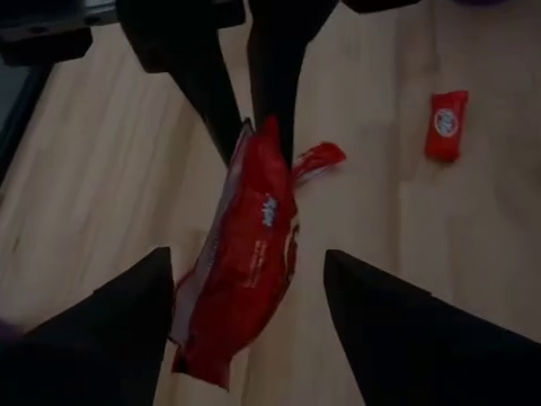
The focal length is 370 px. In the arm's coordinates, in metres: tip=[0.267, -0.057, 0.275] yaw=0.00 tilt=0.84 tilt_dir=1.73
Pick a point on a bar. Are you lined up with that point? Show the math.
Bar: pixel (244, 256)
Spot straight below the gripper: (255, 271)
Gap right in the image ≈ -0.004 m
Gap up in the image ≈ 0.004 m
Image right, in the arm's axes = (cos(yaw), sin(yaw)) = (cos(0.00), sin(0.00)) = (1.000, 0.000)
Image up, in the arm's axes = (-sin(yaw), cos(yaw)) = (0.000, 1.000)
Move = gap right × image right + gap up × image up = -0.004 × (1.000, 0.000) + 0.004 × (0.000, 1.000) = (-0.004, 0.004) m
Target = tip + move = (0.267, -0.057) + (-0.004, 0.004) = (0.263, -0.053) m
Distance to move = √((-0.004)² + 0.004²) = 0.006 m
Lined up (within 0.02 m)? 0.006 < 0.02, so yes
